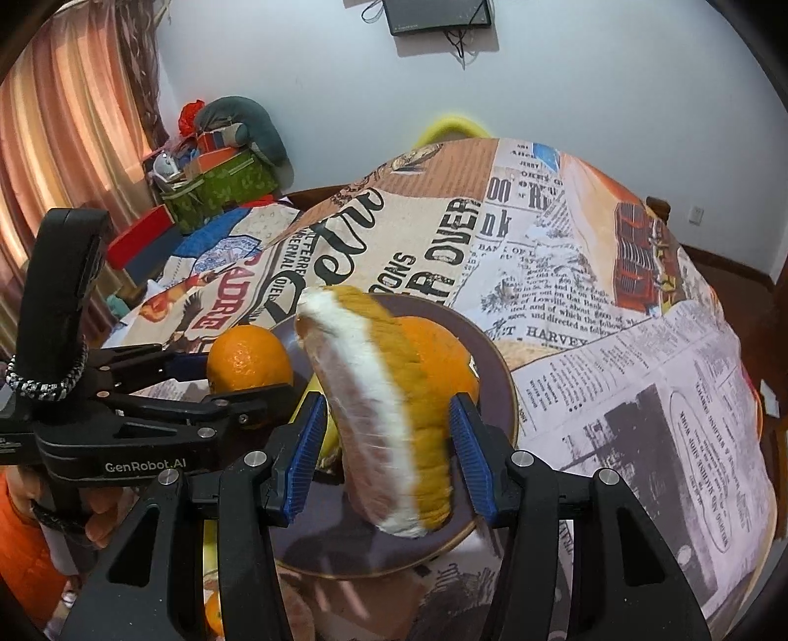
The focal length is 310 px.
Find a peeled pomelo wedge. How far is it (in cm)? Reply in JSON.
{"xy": [387, 414], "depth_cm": 11.0}
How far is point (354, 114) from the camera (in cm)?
116.2
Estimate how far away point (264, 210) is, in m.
0.886
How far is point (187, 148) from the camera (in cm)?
123.2
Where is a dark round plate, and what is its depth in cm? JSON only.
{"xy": [329, 542], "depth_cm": 12.1}
